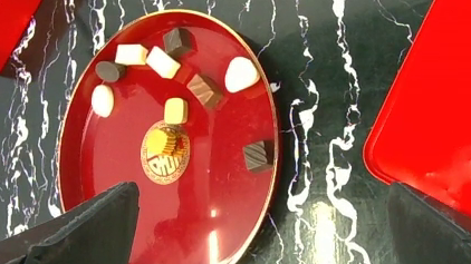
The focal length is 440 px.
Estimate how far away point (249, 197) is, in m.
0.42
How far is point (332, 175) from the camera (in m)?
0.38
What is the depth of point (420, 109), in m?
0.35
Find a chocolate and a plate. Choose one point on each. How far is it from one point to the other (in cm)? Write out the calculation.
Chocolate: at (257, 153), depth ≈ 40.1 cm
Plate: at (202, 204), depth ≈ 44.4 cm
Difference across the image ≈ 7.8 cm
Depth difference = 44.4 − 40.1 = 4.3 cm
Distance = √(difference across the image² + depth difference²) = √(7.8² + 4.3²) = 8.9 cm
